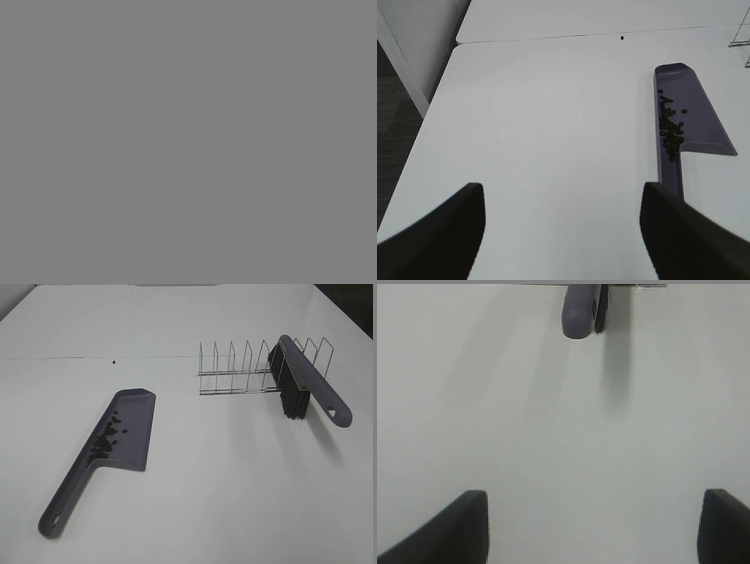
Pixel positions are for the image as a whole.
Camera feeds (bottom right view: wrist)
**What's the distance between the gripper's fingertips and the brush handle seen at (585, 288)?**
Approx. 27.6 centimetres.

